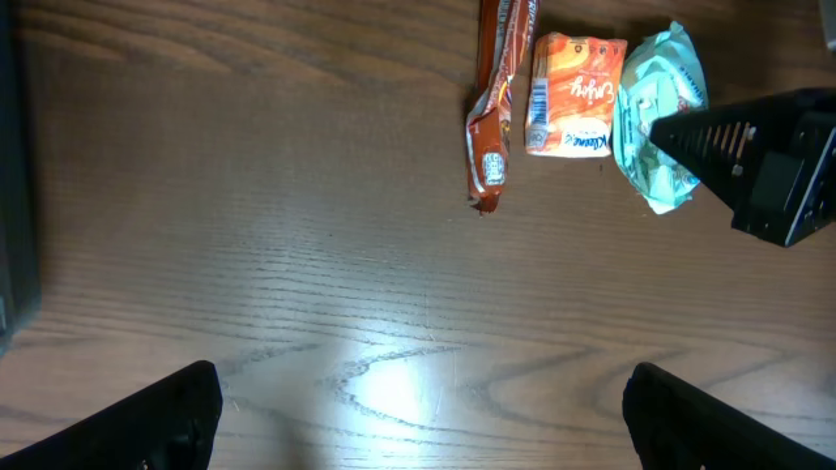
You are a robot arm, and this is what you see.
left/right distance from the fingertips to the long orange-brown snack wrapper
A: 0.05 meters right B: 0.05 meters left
A

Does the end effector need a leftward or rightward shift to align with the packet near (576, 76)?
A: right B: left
A

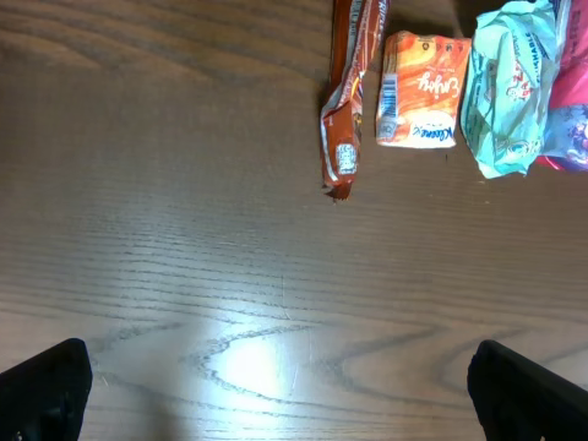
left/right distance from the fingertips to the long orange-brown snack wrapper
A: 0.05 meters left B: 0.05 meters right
B

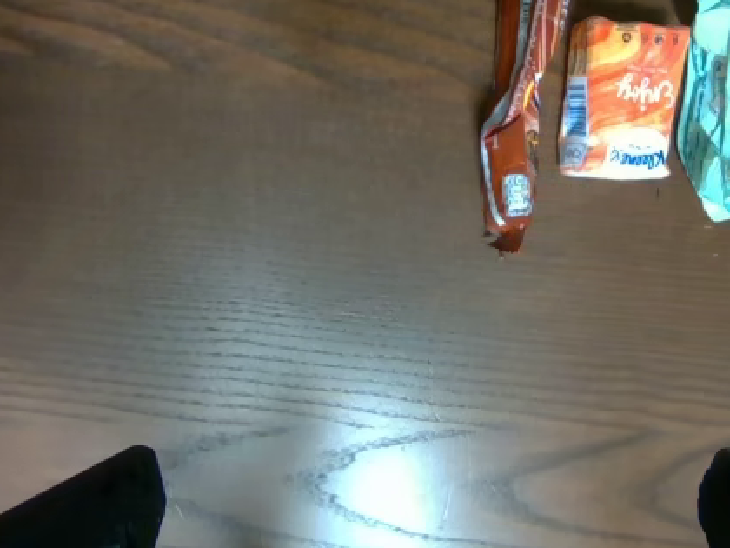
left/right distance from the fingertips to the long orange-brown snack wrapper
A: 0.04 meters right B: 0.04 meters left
A

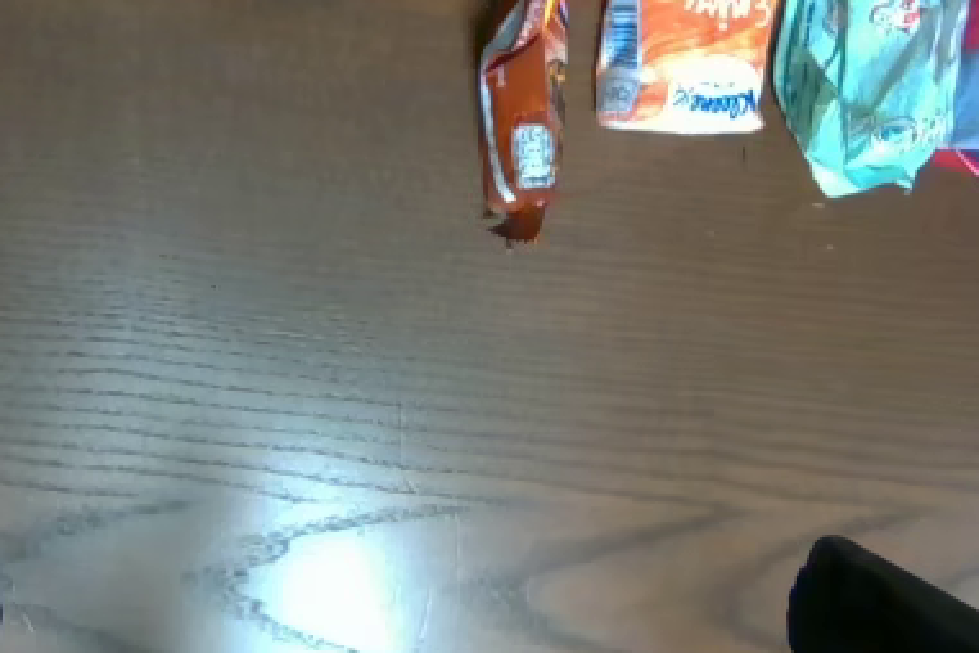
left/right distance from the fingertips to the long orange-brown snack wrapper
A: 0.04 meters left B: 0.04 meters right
B

